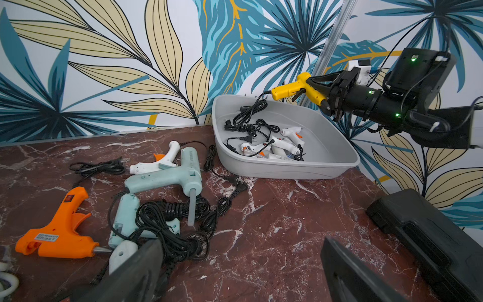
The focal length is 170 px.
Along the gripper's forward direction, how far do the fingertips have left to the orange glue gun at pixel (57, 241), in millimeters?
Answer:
Looks like 111 mm.
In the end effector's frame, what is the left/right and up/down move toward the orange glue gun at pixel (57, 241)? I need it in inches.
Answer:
It's 11.2 in left and 5.9 in down in the gripper's frame.
